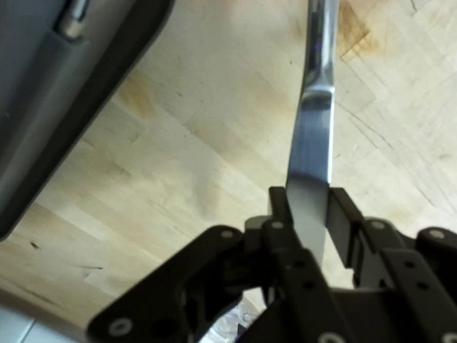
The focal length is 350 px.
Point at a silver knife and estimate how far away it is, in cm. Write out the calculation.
Pixel: (314, 138)
Opposite edges: (294, 130), (333, 134)
Size in the image = sqrt((333 - 294)**2 + (134 - 130)**2) = 39 px
Actual size ~ 1.7 cm
Distance = focal length * actual size / size in the image = 350 * 1.7 / 39 = 15.3 cm
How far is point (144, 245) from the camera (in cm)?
34.6
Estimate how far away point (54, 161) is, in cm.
26.9
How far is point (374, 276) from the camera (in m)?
0.107
